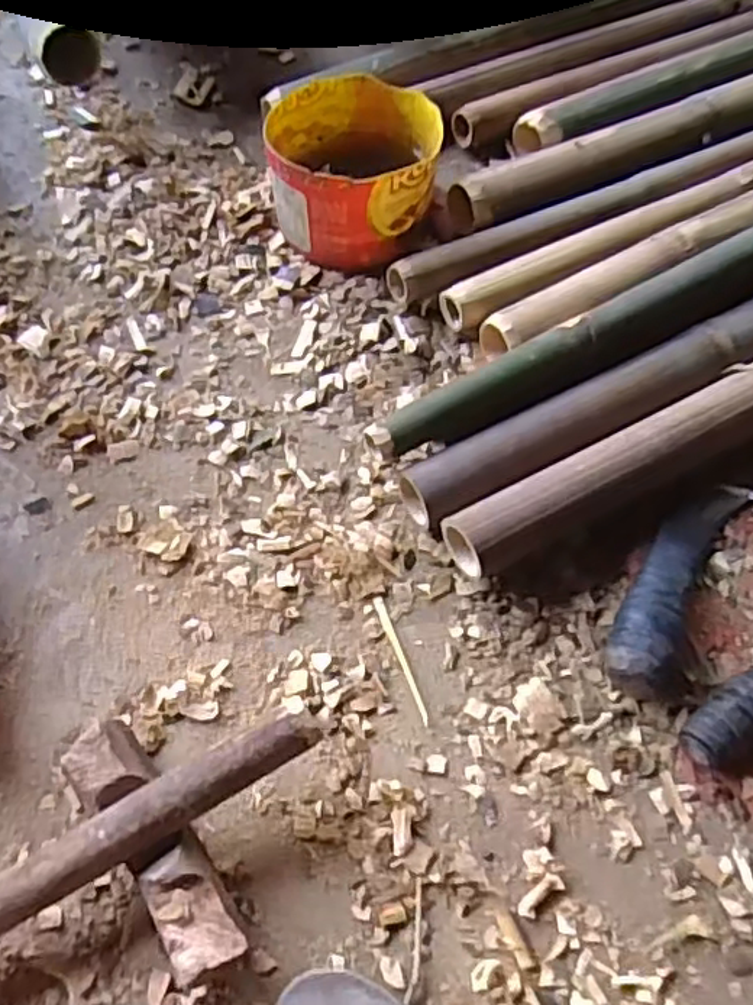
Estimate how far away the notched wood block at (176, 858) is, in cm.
52.9
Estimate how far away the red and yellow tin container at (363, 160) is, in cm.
76.6
